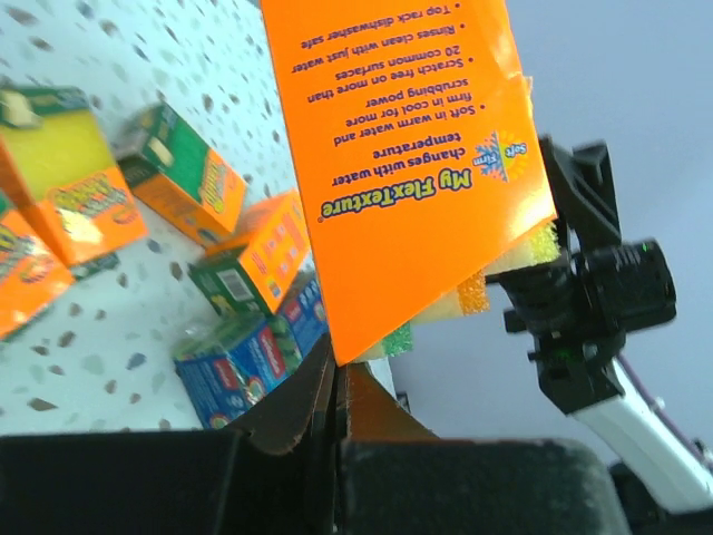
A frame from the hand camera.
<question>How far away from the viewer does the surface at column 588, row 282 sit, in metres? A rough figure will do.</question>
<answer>0.35 metres</answer>
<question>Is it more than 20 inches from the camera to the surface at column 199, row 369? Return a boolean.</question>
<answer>false</answer>
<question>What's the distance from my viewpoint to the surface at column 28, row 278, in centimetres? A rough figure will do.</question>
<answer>26 centimetres</answer>
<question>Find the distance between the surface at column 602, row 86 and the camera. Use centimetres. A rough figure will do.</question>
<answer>73 centimetres</answer>
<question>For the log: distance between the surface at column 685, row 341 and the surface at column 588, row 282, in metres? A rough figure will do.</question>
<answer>0.51 metres</answer>
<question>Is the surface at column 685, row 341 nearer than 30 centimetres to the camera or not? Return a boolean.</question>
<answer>false</answer>
